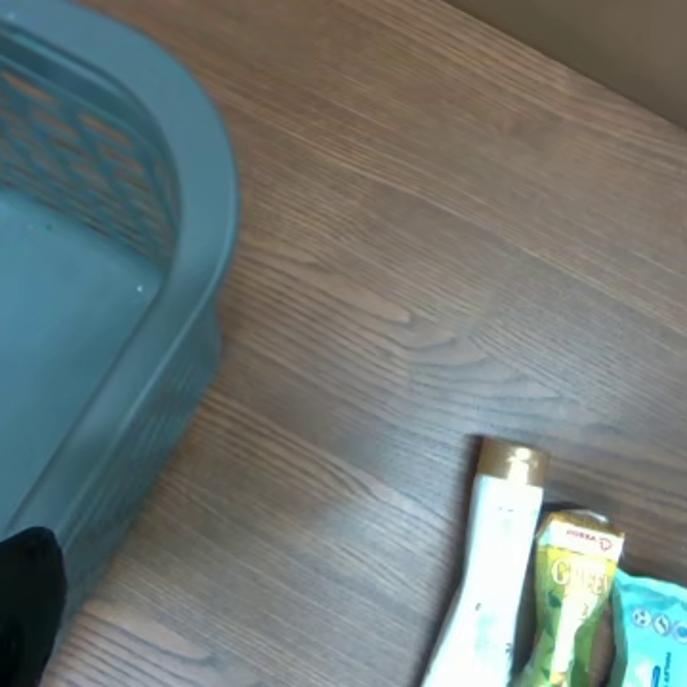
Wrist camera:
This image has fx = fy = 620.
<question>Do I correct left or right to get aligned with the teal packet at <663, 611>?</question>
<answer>right</answer>
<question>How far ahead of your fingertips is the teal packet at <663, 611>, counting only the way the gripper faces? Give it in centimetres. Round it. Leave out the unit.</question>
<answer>24</answer>
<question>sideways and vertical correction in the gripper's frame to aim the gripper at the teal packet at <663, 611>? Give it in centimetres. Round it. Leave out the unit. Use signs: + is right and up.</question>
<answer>(20, -29)</answer>
